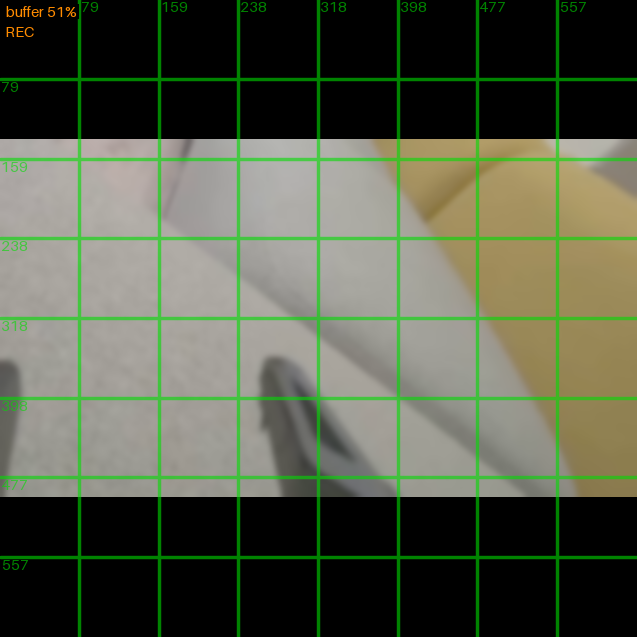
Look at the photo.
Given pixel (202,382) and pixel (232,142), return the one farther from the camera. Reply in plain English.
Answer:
Between pixel (202,382) and pixel (232,142), the more distant from the lens is pixel (232,142).
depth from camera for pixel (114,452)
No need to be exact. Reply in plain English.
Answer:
From where the picture was taken, pixel (114,452) is about 21cm away.
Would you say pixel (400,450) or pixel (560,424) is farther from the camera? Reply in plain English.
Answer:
Between pixel (400,450) and pixel (560,424), the one lying at greater depth is pixel (560,424).
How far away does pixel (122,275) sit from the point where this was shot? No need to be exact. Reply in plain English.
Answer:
The distance from the camera to pixel (122,275) is 30cm.
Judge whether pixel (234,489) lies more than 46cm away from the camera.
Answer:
no
